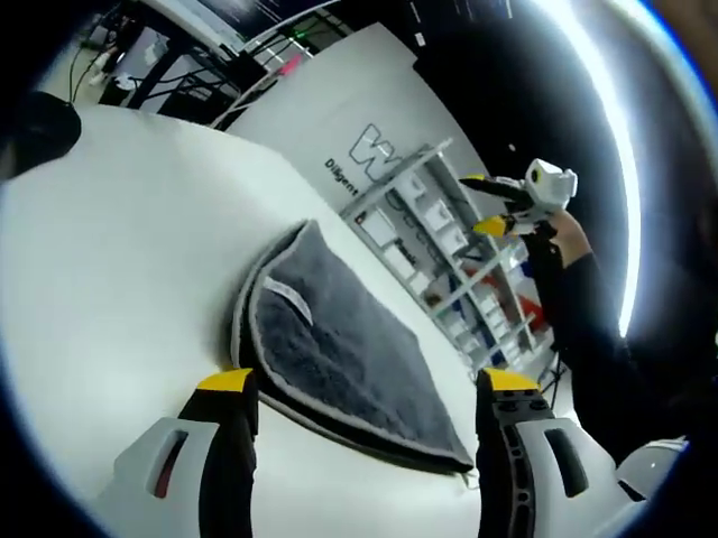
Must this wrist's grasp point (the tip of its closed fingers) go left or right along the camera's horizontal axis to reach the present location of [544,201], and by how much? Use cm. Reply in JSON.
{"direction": "right", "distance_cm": 28.2}

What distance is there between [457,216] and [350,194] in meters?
1.437

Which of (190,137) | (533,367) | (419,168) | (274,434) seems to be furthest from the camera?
(533,367)

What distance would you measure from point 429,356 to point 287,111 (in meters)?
2.694

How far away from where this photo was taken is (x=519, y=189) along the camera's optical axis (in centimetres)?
32.6

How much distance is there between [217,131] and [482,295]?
10.851ft

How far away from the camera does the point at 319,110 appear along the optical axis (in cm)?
221.3

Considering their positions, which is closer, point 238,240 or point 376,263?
point 238,240

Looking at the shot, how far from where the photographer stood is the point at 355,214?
7.191ft

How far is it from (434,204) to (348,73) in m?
1.823

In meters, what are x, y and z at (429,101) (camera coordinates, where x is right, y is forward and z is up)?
(0.828, 2.366, 2.085)

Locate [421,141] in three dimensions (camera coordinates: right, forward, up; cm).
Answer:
(71.5, 257.1, 154.8)

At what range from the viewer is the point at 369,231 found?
8.339ft

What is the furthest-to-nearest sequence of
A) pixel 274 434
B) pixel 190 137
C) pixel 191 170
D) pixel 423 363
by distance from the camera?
pixel 423 363
pixel 190 137
pixel 191 170
pixel 274 434

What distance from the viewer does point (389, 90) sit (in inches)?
88.17

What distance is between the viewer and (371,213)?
2.477 m

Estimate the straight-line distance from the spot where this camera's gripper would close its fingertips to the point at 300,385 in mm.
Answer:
42

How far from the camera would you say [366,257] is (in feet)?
3.007

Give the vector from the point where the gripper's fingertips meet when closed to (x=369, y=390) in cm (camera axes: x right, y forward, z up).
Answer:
(0.8, 6.1, -5.5)

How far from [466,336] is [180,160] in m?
3.750

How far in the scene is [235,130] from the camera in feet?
6.801

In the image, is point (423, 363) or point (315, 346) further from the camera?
point (423, 363)

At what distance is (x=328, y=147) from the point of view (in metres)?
2.444

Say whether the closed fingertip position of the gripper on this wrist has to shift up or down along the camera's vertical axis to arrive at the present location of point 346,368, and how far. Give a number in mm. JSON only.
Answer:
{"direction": "down", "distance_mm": 31}

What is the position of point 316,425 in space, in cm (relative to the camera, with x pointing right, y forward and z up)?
(-3.0, 12.7, -10.2)

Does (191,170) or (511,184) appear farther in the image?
(511,184)

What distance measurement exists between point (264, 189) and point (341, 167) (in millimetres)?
2403
